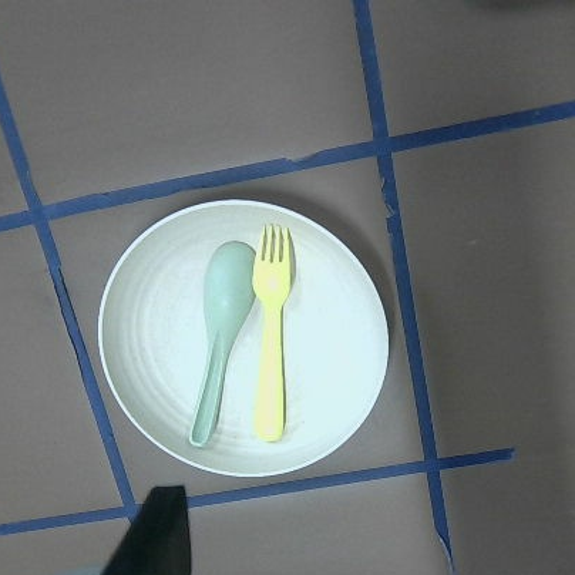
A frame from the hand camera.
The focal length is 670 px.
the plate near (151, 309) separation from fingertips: 35.0 centimeters
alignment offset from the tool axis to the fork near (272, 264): left by 6.3 centimeters; up by 2.8 centimeters
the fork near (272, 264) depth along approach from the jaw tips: 29.7 centimeters
